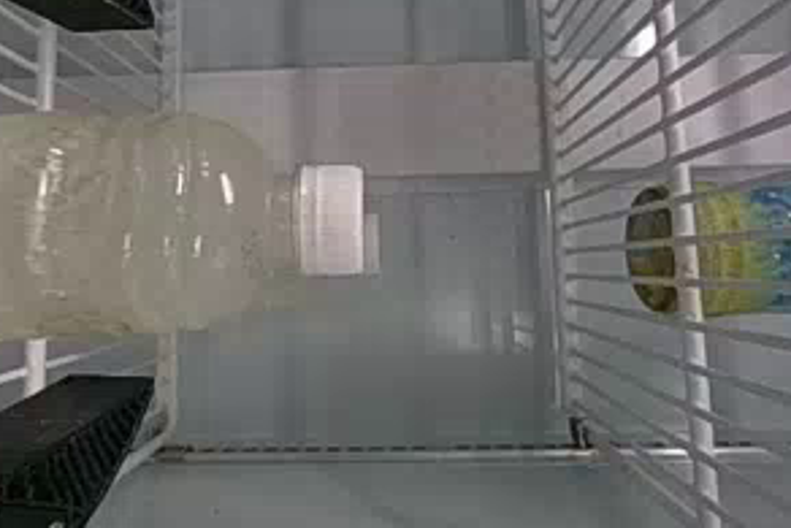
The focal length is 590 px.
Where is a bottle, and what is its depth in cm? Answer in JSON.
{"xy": [79, 226], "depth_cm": 13.8}
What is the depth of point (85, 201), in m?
0.139
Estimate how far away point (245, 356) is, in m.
0.435
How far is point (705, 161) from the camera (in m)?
0.422
